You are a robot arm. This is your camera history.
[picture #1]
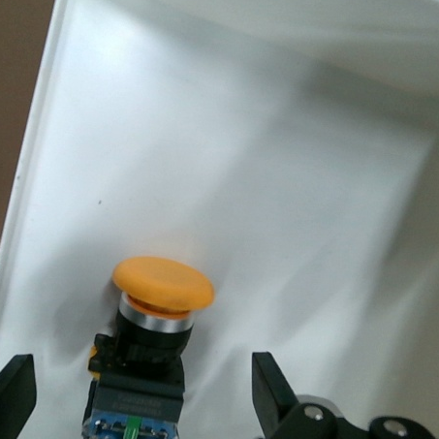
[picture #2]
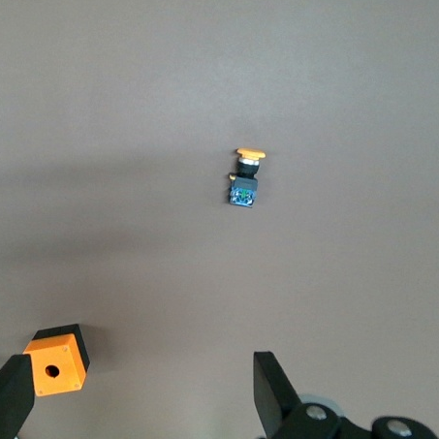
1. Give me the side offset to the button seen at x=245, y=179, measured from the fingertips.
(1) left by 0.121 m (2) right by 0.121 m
2
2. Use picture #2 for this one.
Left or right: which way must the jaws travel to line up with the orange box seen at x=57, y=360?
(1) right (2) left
2
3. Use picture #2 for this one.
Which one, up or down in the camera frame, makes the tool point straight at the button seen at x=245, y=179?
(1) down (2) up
2
